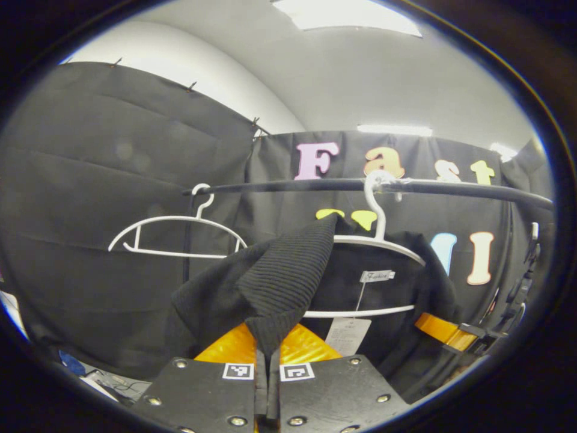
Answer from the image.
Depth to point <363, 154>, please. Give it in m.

It's 1.055 m away.

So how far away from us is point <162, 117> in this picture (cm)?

It's about 75.2 cm away.

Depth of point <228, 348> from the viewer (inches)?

It's about 3.0 in away.

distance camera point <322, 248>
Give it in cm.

16.4 cm or so.

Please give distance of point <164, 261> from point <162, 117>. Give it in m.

Just about 0.896 m.

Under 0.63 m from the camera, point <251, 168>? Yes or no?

no

